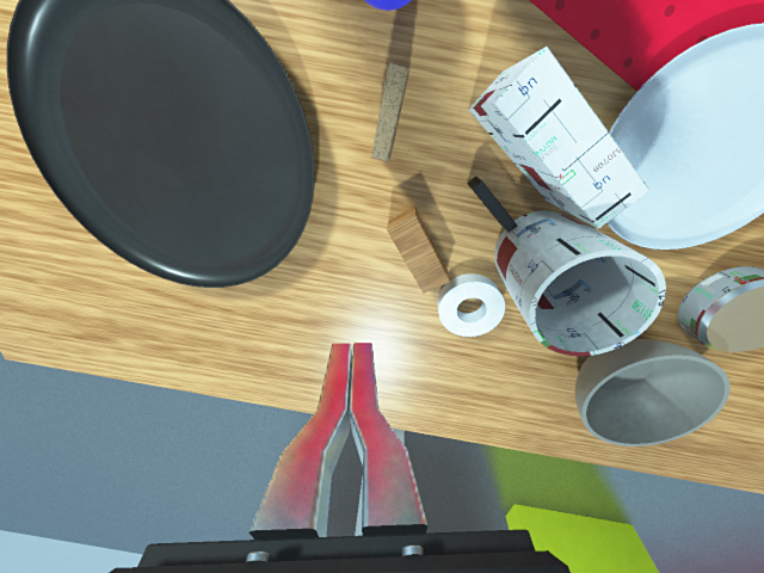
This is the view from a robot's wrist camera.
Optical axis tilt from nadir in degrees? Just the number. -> 28
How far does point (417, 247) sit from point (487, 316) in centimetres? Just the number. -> 12
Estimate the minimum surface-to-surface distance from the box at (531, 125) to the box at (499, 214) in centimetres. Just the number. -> 3
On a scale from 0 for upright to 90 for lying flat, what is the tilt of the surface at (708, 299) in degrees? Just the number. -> 1
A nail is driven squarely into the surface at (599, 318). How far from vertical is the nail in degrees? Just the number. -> 90
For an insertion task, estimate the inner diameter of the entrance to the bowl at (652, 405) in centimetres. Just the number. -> 13
